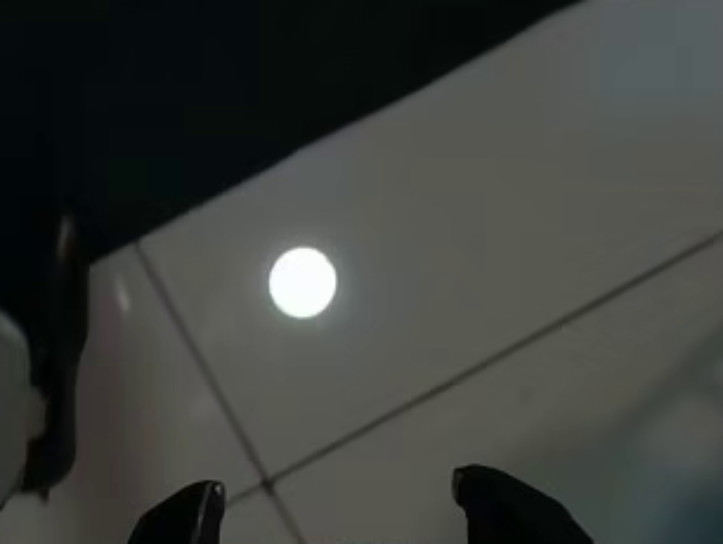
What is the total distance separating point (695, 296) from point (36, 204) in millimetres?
505

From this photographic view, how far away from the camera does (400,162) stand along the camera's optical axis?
2.313 ft

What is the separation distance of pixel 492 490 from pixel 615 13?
2.282ft

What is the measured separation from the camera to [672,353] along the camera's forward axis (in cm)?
77.7

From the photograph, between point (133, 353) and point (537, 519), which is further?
point (133, 353)

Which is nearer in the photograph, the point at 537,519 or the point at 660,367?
the point at 537,519

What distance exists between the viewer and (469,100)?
0.71 meters

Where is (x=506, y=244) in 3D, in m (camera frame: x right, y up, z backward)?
(0.106, 0.019, -0.728)

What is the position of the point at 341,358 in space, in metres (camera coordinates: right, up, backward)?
(-0.016, -0.063, -0.699)

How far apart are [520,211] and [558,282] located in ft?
0.20

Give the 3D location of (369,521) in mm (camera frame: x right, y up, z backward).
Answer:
(6, -187, -710)

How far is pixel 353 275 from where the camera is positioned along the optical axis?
0.70 m

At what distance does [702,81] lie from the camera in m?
0.76

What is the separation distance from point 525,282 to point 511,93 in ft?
0.46

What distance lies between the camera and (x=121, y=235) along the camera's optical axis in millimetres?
655

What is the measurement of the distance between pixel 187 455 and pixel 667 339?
38.4 cm

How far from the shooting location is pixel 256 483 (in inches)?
26.94

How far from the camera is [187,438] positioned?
673mm

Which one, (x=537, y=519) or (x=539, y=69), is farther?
(x=539, y=69)

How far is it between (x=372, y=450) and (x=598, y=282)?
0.21m

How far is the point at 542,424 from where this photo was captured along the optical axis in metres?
0.75
